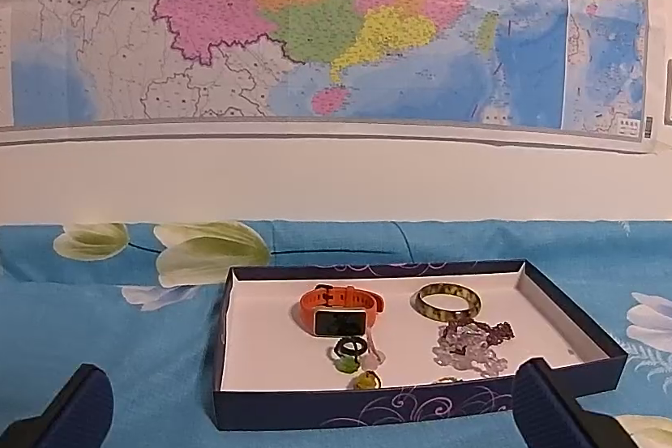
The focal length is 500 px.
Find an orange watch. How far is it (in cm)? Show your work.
Pixel: (336, 311)
Opposite edges: (299, 309), (377, 314)
Apparent size = sqrt((377 - 299)^2 + (314 - 309)^2) = 78 px
Physical size ≈ 6.3 cm
Distance = focal length * physical size / apparent size = 500 * 6.3 / 78 = 40.4 cm
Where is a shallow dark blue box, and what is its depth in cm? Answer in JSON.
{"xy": [597, 369], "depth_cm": 30.2}
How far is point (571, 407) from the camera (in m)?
0.084
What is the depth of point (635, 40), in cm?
49.8
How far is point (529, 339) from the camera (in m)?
0.388
